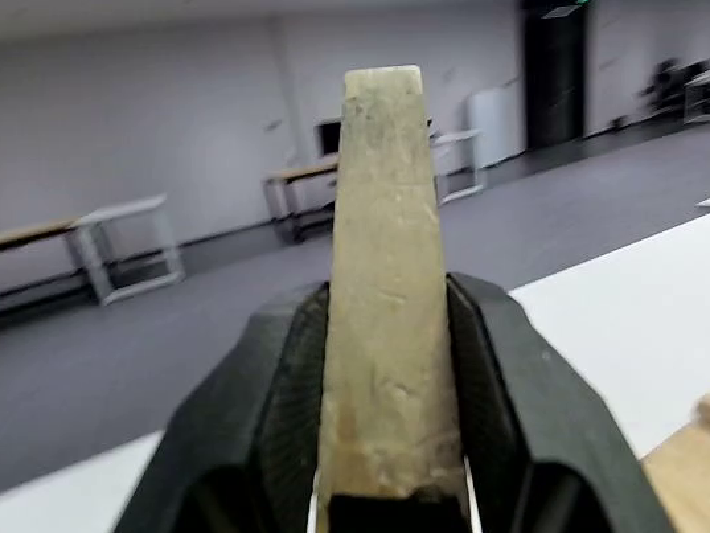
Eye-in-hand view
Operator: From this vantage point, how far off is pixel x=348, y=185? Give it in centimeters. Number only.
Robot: 10.7
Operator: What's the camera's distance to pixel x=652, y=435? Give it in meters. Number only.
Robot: 0.297
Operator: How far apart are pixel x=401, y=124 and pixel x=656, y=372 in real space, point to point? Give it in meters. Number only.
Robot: 0.375
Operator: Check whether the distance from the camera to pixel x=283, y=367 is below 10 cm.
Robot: yep
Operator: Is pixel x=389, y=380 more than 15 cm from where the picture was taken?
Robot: nope
